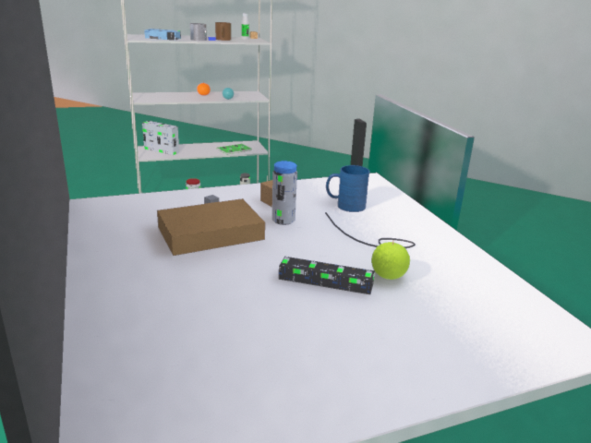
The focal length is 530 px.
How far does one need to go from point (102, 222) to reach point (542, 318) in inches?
40.17

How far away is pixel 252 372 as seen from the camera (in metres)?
0.847

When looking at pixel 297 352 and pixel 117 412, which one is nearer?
pixel 117 412

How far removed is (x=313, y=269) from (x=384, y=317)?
0.595 ft

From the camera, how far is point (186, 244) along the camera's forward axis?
3.865 ft

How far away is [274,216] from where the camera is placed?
133.6 cm

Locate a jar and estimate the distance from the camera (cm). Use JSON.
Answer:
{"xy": [284, 193], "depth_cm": 129.8}

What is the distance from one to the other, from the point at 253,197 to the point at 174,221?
0.320 meters

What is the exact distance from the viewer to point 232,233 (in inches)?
47.91

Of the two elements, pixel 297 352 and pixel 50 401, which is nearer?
pixel 50 401

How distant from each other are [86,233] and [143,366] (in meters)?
0.520

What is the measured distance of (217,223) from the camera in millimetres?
1224

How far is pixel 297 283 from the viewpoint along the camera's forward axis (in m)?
1.091

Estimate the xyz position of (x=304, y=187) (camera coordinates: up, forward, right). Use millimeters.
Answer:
(101, 1580, 27)

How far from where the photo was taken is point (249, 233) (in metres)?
1.238

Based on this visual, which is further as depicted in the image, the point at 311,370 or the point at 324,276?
the point at 324,276

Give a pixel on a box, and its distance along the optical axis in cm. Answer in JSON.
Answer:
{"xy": [326, 275], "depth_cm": 107.0}

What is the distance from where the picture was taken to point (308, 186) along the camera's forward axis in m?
1.588

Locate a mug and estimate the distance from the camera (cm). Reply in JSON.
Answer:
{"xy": [351, 188], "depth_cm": 140.2}

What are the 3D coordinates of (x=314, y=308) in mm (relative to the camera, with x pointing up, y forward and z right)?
(-168, 1012, 37)
